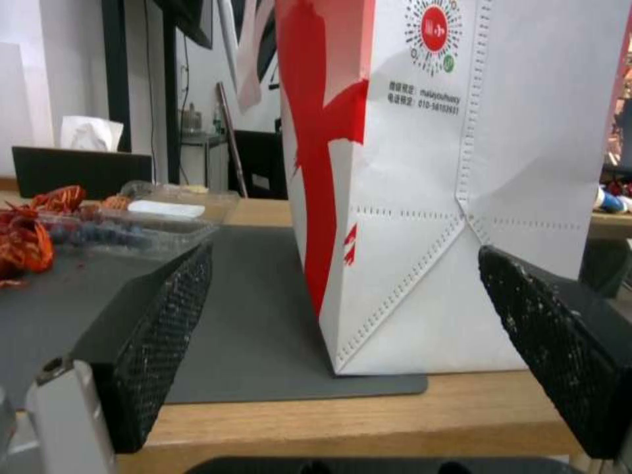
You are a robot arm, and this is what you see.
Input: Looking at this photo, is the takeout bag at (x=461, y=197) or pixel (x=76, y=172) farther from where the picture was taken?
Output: pixel (x=76, y=172)
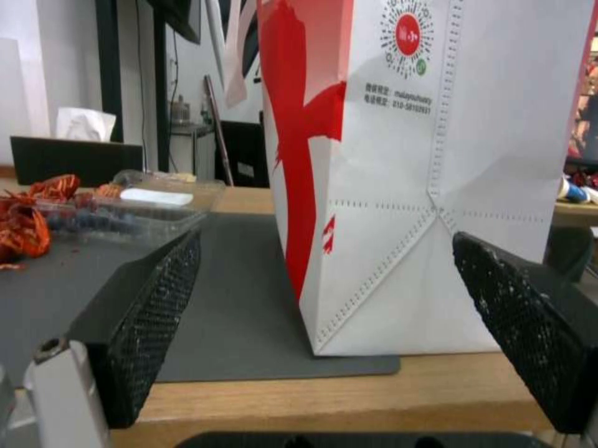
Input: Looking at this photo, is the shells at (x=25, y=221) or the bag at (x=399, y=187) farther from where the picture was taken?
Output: shells
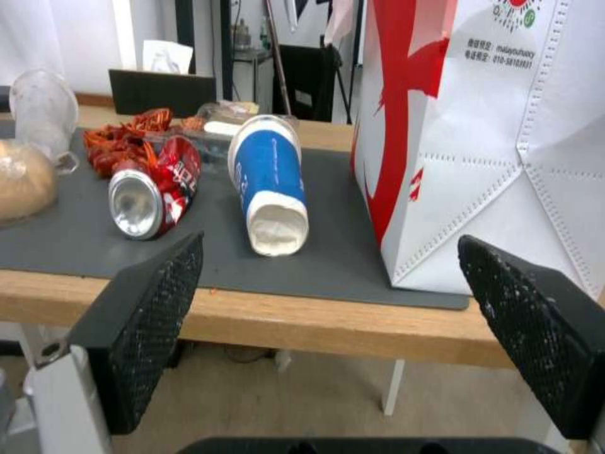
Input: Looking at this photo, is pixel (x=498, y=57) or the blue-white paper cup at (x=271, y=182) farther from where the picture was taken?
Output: blue-white paper cup at (x=271, y=182)
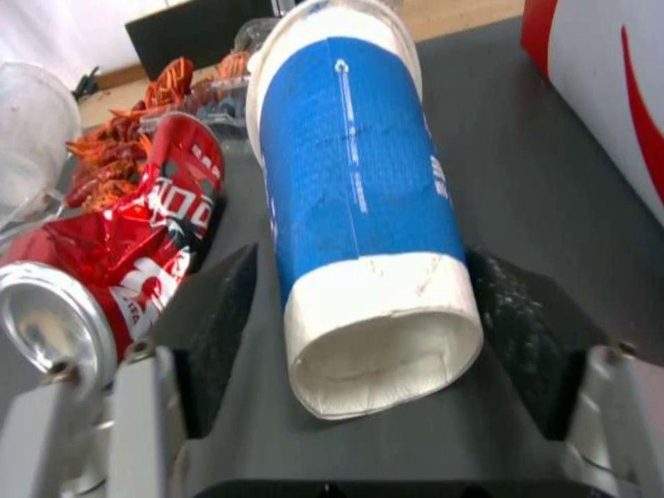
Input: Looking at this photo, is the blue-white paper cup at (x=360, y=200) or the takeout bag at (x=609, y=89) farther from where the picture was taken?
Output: takeout bag
